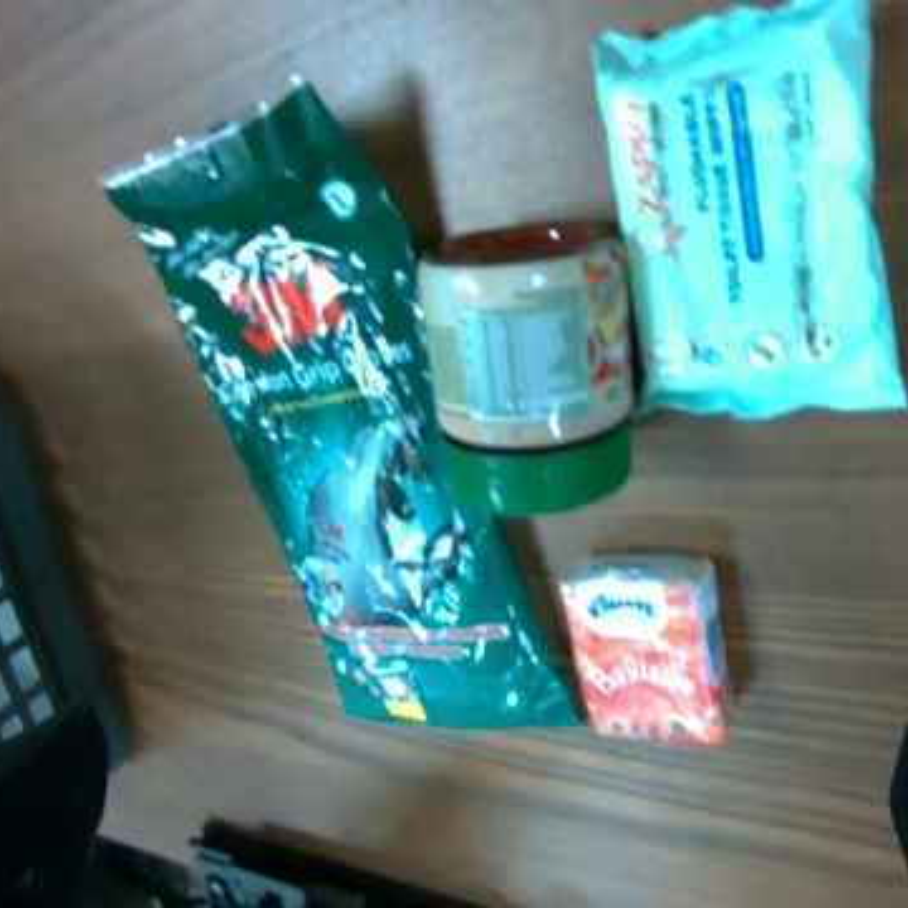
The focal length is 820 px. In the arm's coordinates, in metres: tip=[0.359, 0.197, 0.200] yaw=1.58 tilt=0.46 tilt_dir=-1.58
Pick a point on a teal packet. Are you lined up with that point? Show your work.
Teal packet: at (735, 97)
Where the gripper would land: (777, 344)
Offset right in the picture ~ -0.019 m
Offset up in the picture ~ 0.068 m
Picture right, in the arm's axes = (cos(yaw), sin(yaw)) = (cos(1.58), sin(1.58)) = (-0.009, 1.000)
Picture up, in the arm's axes = (-sin(yaw), cos(yaw)) = (-1.000, -0.009)
Move = offset right * picture right + offset up * picture up = -0.019 * (-0.009, 1.000) + 0.068 * (-1.000, -0.009) = (-0.068, -0.020) m
Goal = tip + move = (0.359, 0.197) + (-0.068, -0.020) = (0.291, 0.177) m
Length of the move = sqrt((-0.068)**2 + (-0.020)**2) = 0.071 m
Lined up (within 0.02 m)? 0.071 >= 0.02, so no
